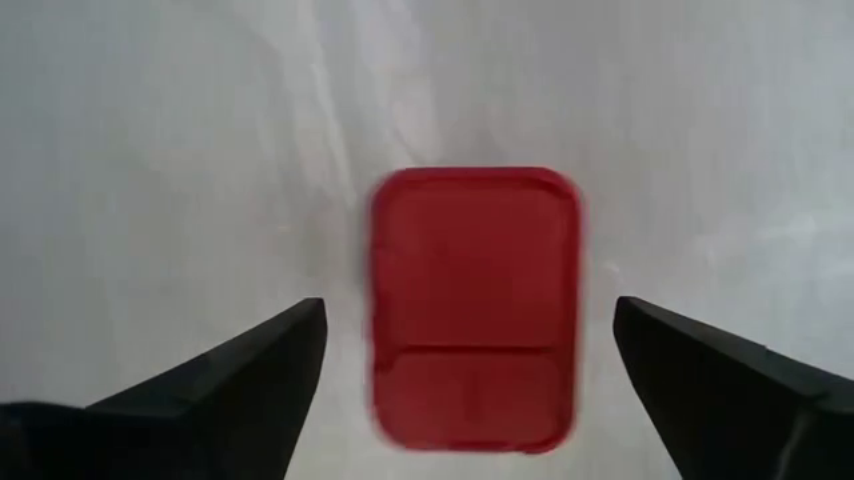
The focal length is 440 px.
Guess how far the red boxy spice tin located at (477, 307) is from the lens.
approx. 10.5 centimeters
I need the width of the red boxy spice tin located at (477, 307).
approx. 5.0 centimeters
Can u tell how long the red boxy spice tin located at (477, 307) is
approx. 7.3 centimeters
